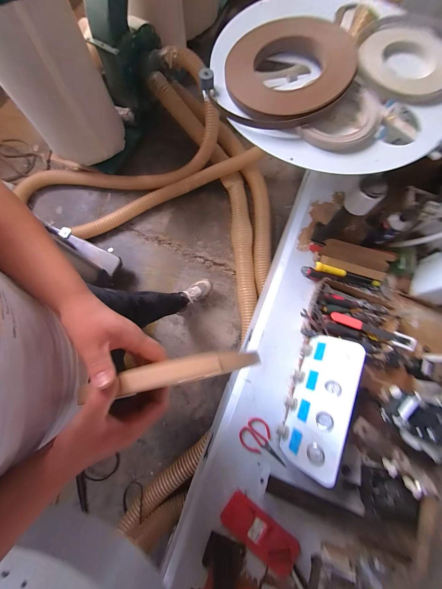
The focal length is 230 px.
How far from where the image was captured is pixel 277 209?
5.166ft

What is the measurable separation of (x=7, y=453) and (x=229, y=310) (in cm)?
119.1

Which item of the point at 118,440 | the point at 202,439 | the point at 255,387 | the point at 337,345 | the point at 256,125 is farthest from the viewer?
the point at 202,439

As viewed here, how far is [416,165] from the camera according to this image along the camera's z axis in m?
0.919

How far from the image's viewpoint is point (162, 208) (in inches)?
60.99

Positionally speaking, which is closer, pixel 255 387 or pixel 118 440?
pixel 118 440

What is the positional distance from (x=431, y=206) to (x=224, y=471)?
1.096m

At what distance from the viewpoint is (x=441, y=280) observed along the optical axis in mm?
752

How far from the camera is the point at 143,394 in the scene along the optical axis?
32.3 cm

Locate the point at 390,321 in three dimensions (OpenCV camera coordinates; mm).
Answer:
(596, 95, 808)

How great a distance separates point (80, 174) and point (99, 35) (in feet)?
2.337

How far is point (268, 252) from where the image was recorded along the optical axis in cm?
147.3

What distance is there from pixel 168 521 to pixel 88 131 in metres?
2.020

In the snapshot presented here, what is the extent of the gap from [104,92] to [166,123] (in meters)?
0.404

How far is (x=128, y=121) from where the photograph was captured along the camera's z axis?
1.580m

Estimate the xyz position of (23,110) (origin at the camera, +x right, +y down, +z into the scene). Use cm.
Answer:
(-99.1, -92.5, 115.4)

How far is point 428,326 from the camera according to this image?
86.3 cm

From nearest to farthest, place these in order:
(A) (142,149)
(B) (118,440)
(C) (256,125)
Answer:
(B) (118,440) < (C) (256,125) < (A) (142,149)

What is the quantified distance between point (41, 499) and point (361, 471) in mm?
848

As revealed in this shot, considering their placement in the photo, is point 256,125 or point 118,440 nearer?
point 118,440

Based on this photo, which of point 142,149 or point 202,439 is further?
point 142,149

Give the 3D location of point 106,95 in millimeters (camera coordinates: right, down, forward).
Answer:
(-666, -1155, 1336)

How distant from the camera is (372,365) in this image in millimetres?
816
